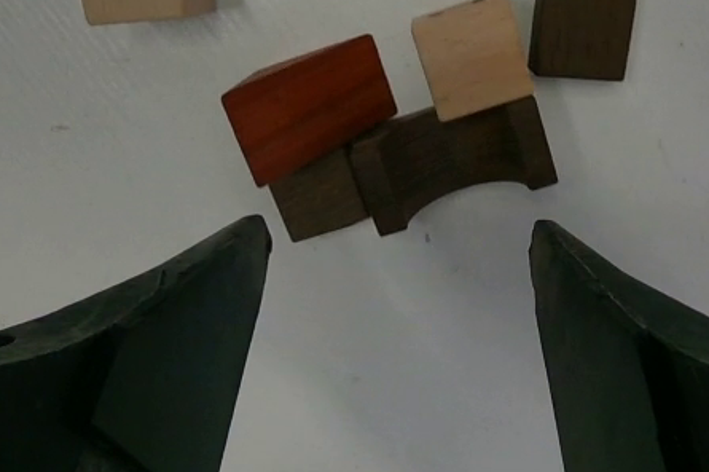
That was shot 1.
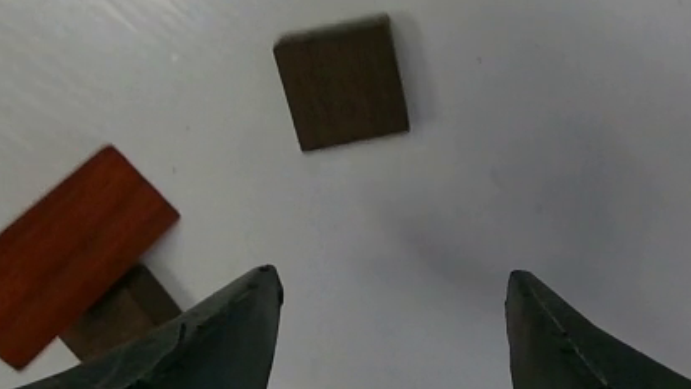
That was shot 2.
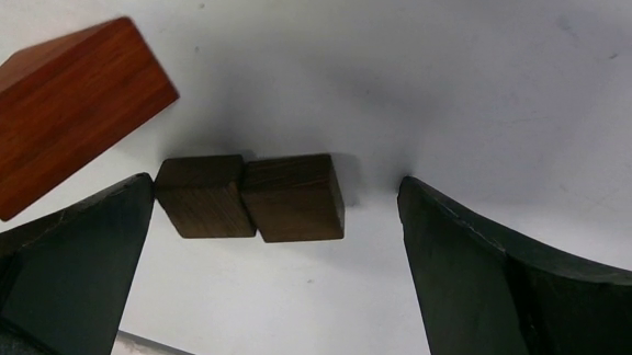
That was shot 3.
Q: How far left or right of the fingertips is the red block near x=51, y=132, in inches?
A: left: 2.3
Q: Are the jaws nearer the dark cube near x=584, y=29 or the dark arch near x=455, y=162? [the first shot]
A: dark arch
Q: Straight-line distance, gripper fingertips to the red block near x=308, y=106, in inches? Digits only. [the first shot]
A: 2.5
